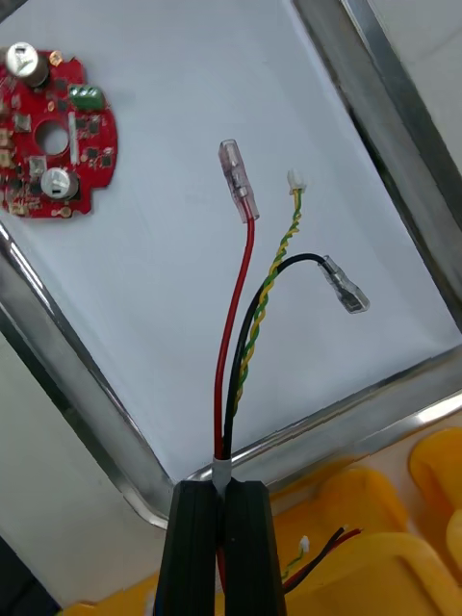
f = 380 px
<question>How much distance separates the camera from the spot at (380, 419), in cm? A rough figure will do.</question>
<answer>22</answer>
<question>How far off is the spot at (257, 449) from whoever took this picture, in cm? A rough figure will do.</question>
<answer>25</answer>
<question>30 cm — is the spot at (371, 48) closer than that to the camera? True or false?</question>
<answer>true</answer>
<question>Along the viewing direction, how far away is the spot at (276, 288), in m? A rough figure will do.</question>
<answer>0.23</answer>
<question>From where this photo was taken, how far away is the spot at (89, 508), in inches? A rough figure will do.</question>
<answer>11</answer>
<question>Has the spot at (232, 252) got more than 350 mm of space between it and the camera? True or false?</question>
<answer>false</answer>
